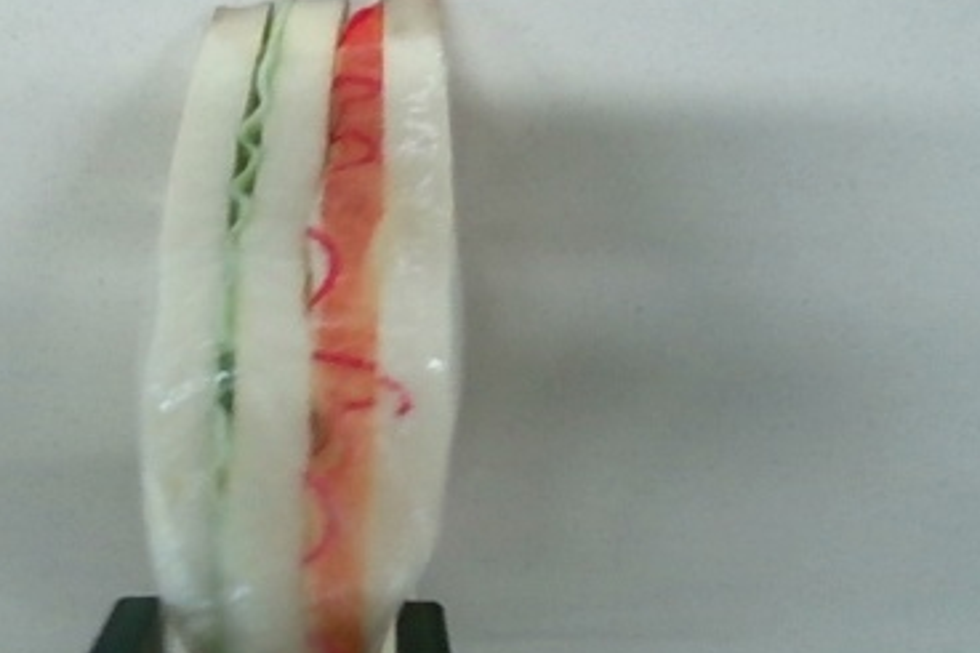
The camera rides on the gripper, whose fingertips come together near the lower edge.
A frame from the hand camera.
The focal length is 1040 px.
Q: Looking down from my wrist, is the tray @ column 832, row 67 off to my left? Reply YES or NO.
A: NO
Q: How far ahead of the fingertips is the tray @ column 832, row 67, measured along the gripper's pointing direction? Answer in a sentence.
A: For the fingertips to be even with the tray @ column 832, row 67, the arm must advance 6.1 centimetres.
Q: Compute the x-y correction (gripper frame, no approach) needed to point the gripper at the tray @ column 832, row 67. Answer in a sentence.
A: It's 10.9 centimetres to the right and 9.5 centimetres up in the gripper's frame.
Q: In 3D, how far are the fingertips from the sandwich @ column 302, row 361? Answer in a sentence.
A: Measured from the fingertips, the sandwich @ column 302, row 361 is 4.7 centimetres away.
